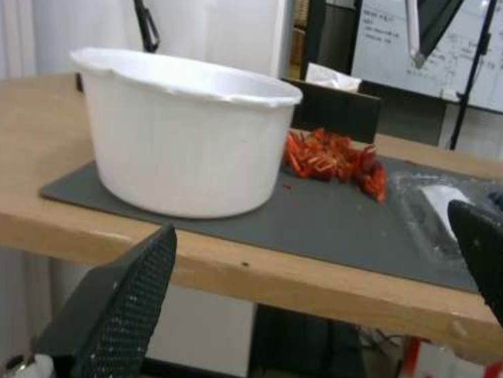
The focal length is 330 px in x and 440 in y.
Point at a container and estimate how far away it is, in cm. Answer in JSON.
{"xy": [187, 133], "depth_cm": 26.0}
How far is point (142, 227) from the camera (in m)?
0.273
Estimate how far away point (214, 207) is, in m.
0.297
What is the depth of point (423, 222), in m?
0.384
